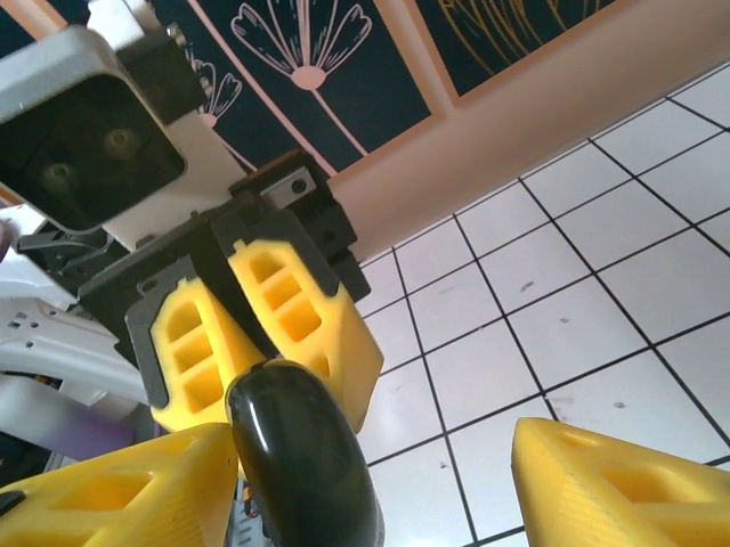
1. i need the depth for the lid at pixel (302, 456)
around 8.5cm
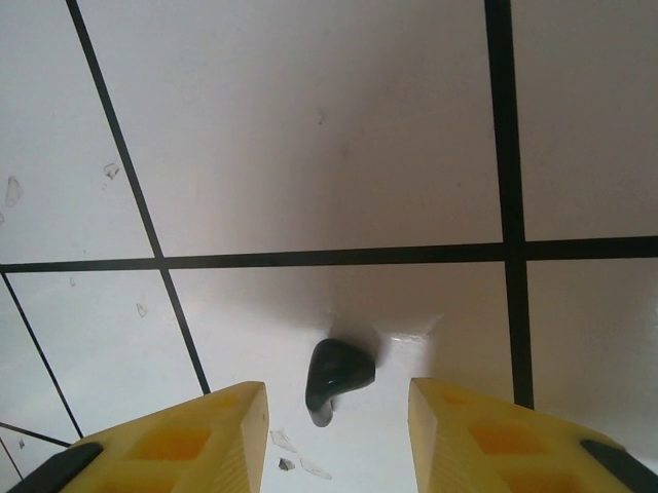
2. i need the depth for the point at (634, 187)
around 6.7cm
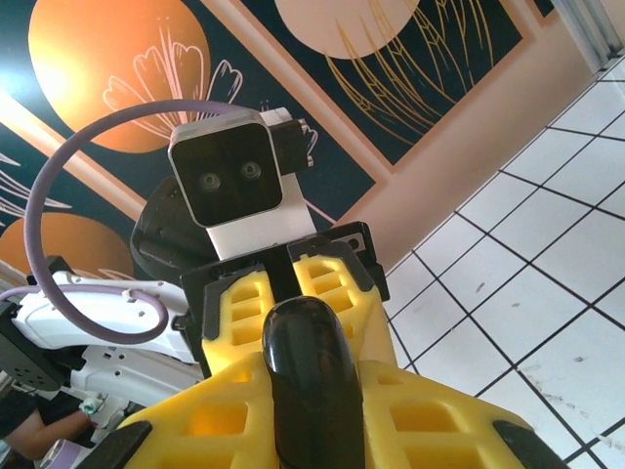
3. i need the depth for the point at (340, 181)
around 71.2cm
